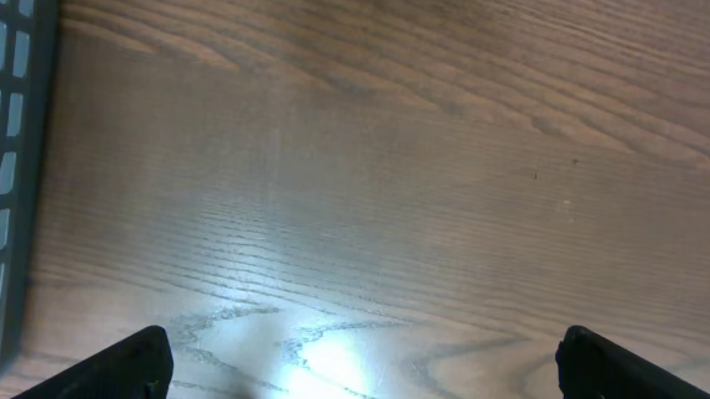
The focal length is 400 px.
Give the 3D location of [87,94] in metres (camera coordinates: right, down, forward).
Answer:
(-0.197, -0.077, 0.299)

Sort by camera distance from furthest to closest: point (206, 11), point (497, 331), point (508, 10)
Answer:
point (497, 331) → point (508, 10) → point (206, 11)

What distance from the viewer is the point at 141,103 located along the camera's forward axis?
0.304m

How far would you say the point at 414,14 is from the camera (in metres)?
0.318

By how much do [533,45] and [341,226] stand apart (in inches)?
8.56

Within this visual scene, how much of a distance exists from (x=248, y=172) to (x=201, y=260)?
80mm

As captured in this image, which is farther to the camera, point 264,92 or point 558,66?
point 558,66

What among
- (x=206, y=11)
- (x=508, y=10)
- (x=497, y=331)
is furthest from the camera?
(x=497, y=331)

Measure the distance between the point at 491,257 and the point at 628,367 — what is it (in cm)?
28.8

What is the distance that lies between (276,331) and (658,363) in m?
0.366

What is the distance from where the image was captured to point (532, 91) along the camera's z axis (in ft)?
1.098

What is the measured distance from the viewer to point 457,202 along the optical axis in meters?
0.339

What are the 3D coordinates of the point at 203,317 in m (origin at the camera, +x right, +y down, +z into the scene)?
(-0.123, 0.097, 0.327)

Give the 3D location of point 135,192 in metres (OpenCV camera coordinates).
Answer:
(-0.168, -0.005, 0.310)

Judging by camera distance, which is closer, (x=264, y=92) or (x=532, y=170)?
(x=264, y=92)

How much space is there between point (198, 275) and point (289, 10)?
218 millimetres

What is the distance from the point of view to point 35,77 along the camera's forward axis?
0.265 m

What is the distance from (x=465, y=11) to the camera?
32.1cm

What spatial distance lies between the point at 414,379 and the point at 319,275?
129mm

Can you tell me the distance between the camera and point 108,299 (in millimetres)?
317

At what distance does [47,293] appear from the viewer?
12.26 inches

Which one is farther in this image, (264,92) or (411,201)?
(411,201)

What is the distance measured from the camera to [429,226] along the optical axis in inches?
13.34
